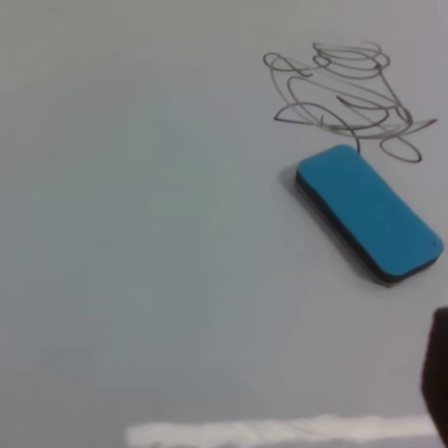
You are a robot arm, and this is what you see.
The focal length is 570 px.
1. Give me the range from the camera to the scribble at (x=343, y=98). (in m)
Roughly 0.463 m from the viewpoint.
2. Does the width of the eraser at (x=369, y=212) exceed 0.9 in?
yes
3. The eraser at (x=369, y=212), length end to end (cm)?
Around 10.6 cm, longest side.
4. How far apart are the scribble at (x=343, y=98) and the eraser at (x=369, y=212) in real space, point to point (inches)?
Roughly 4.9 in.
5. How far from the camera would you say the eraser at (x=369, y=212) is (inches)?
15.1 in from the camera.
